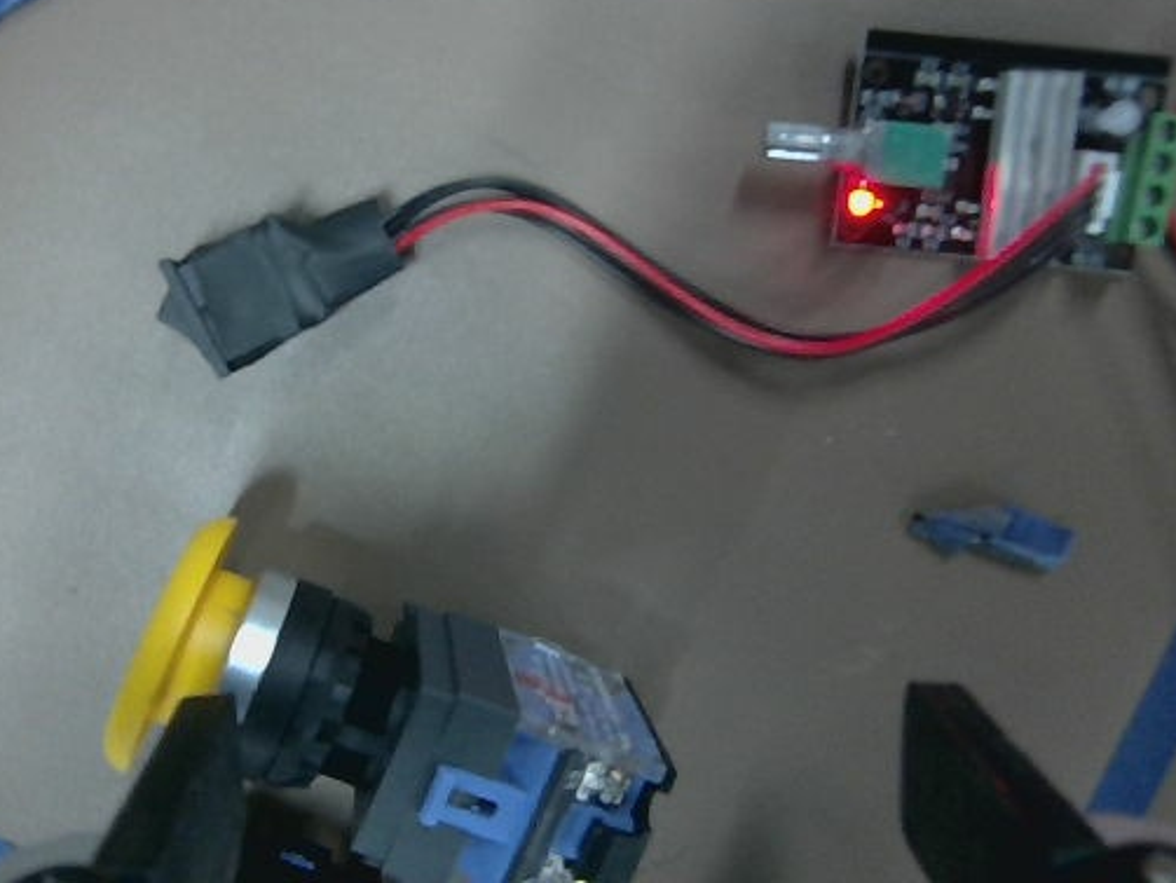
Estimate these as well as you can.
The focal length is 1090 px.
Query: Could you tell me how long the black connector is in the real world?
Result: 1.5 inches
Query: Can I get the width of the black connector?
Result: 0.7 inches
